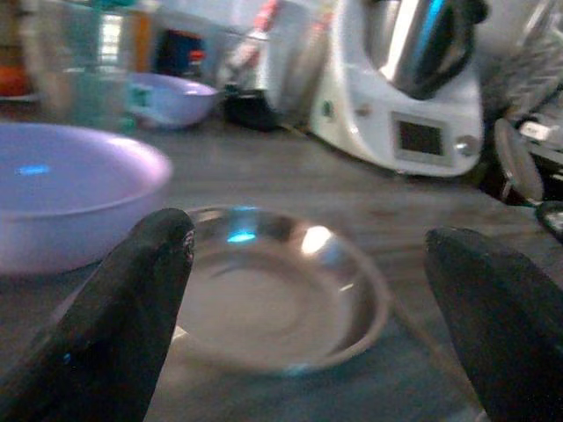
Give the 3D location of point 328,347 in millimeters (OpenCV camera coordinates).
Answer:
(26, 79, 207)

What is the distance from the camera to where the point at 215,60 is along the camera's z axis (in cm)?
63.7

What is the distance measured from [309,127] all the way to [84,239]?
550 millimetres

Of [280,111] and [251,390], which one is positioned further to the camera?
[280,111]

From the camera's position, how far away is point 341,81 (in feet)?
1.79

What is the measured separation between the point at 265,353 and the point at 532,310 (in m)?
0.15

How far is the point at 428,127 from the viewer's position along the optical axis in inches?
22.74

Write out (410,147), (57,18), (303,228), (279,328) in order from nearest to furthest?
(279,328) < (303,228) < (57,18) < (410,147)

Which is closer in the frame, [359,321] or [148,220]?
[148,220]

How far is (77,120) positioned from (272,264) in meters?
0.25

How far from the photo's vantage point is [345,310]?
23.6 cm

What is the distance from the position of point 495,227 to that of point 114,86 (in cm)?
47.4

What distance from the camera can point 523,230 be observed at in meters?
0.47

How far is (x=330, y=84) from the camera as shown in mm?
578

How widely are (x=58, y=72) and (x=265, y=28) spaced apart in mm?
393

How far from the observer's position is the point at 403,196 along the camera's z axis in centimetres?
47.9

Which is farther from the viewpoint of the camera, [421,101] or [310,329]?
[421,101]

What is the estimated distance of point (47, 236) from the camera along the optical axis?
16.3 centimetres

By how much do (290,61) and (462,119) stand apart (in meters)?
0.33

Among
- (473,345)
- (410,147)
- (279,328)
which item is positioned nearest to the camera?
(473,345)

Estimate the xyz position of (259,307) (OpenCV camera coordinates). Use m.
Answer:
(-0.016, 0.061, 0.228)

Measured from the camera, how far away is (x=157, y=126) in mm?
507

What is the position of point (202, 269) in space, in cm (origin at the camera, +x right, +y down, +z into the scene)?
(-5.4, 3.9, 23.9)
